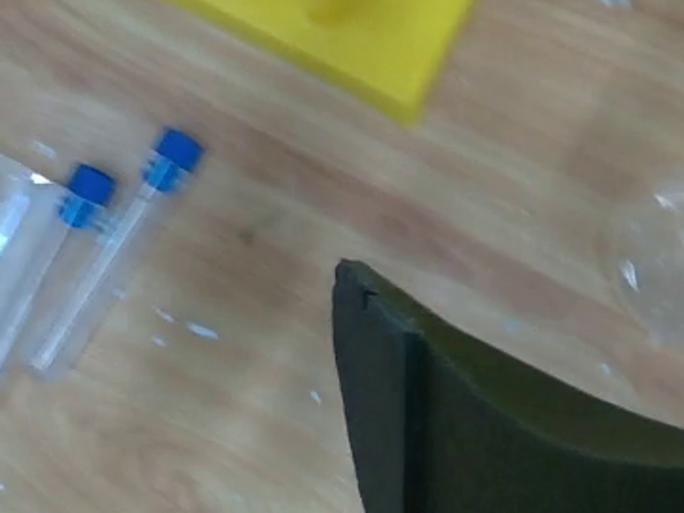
How do the spot at pixel (580, 426) and the spot at pixel (57, 144) compare, which is closer to the camera? Reply in plain English. Of the spot at pixel (580, 426) and the spot at pixel (57, 144), the camera is closer to the spot at pixel (580, 426).
i need the depth for the spot at pixel (76, 120)
[mm] Reply in plain English. Along the camera's viewing axis, the spot at pixel (76, 120) is 231 mm out.
How far is the spot at pixel (571, 231) from me, looking through this camera, in mm? Reply in plain English. Measured from the camera, the spot at pixel (571, 231) is 250 mm away.
What distance is the spot at pixel (552, 142) from the camera at, in mm? Reply in plain English. The distance between the lens and the spot at pixel (552, 142) is 247 mm.
Say the depth of the spot at pixel (0, 339). [mm] Reply in plain English. In camera coordinates, the spot at pixel (0, 339) has a depth of 232 mm.
What's the straight distance from the spot at pixel (76, 120) over to the spot at pixel (571, 231), in mm? Reply in plain English. The distance from the spot at pixel (76, 120) to the spot at pixel (571, 231) is 147 mm.
